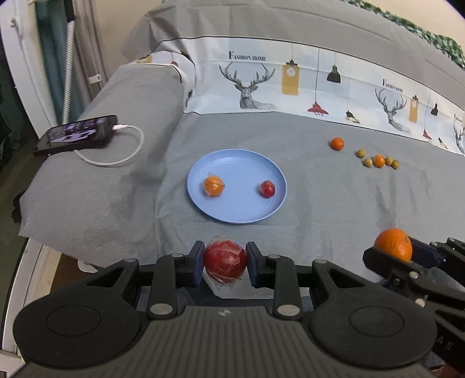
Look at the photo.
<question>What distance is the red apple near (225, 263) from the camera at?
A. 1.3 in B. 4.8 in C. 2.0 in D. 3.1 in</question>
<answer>B.</answer>
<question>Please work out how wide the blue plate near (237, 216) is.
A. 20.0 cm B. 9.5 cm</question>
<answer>A.</answer>
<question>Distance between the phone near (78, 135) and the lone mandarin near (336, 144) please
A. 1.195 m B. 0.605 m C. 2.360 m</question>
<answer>B.</answer>
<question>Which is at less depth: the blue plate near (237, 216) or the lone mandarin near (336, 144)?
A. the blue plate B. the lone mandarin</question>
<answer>A.</answer>
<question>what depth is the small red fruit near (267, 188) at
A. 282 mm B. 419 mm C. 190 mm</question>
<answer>B.</answer>
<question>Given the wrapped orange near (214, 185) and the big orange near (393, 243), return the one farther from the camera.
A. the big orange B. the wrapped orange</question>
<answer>B.</answer>
